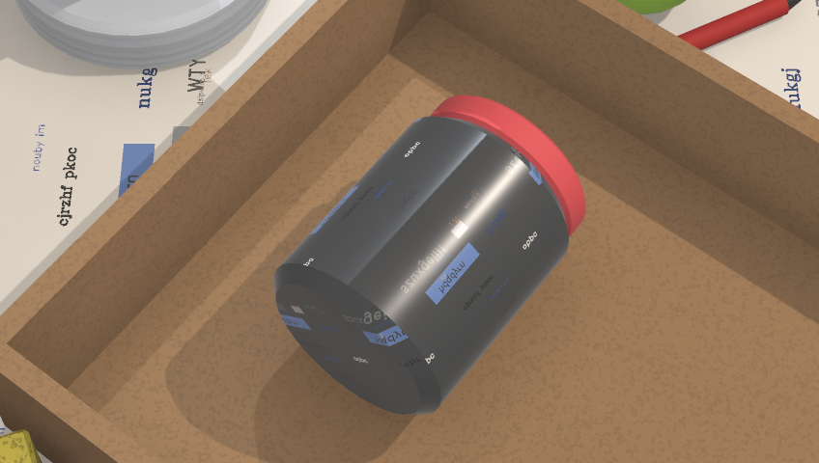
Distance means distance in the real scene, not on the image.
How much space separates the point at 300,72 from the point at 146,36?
0.090 m

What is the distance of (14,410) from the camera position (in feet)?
2.277

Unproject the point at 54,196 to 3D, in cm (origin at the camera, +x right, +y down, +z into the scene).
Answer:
(-16.5, -1.6, 78.9)

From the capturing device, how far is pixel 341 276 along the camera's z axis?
2.187 feet

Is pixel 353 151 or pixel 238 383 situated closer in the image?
pixel 238 383

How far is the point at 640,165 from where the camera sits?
2.620 feet

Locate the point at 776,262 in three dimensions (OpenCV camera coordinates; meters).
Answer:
(0.167, 0.014, 0.773)

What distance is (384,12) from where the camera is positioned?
0.797m

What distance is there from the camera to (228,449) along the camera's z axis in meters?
0.723

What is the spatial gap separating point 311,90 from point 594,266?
152 mm

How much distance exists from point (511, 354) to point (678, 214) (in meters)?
0.108

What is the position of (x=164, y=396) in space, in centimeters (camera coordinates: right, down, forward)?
(-10.6, 7.2, 73.5)

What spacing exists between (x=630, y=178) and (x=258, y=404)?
205 millimetres

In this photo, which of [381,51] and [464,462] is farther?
[381,51]

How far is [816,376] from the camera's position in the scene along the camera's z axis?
0.744 m

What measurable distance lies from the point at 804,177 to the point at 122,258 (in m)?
0.297

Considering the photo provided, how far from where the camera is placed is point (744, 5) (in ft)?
2.793

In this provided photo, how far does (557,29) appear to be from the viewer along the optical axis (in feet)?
2.570

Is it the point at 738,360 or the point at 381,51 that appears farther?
the point at 381,51

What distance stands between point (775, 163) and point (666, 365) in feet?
0.333

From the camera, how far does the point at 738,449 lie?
2.383ft
